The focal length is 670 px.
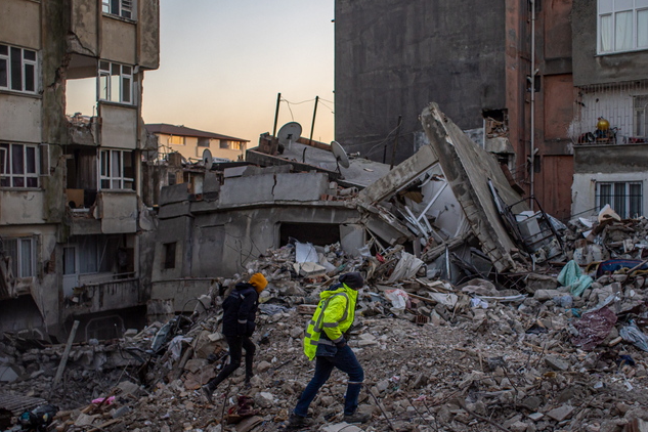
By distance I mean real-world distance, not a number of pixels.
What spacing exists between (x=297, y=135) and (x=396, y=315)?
9.87 metres

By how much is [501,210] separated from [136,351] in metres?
8.67

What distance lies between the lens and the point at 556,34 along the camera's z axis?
22420 mm

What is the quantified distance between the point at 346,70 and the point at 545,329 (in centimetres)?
1761

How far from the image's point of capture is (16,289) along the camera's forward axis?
19109 mm

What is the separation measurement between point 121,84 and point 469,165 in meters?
12.2

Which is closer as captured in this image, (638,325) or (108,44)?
(638,325)

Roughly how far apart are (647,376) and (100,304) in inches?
675

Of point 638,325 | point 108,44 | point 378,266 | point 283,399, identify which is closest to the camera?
point 283,399

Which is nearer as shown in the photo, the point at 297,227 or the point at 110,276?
the point at 297,227

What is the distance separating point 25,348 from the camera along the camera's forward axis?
637 inches

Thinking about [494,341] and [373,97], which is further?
[373,97]

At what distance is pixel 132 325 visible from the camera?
22390 millimetres

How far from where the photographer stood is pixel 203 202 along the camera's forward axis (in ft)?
61.3

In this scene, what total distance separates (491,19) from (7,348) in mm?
17266

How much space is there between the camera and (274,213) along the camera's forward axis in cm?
1685

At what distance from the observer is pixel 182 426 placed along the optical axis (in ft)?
25.2

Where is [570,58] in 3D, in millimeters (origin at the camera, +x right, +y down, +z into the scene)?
(8252, -5257, 21892)

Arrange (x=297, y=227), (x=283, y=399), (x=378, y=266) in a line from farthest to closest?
(x=297, y=227) > (x=378, y=266) > (x=283, y=399)

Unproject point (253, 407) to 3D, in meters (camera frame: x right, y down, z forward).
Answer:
(-0.81, 2.22, 7.73)

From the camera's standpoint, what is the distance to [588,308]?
37.7 ft

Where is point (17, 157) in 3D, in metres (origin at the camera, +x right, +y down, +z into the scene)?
(-8.61, -1.65, 19.42)

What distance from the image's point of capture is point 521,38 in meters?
22.6
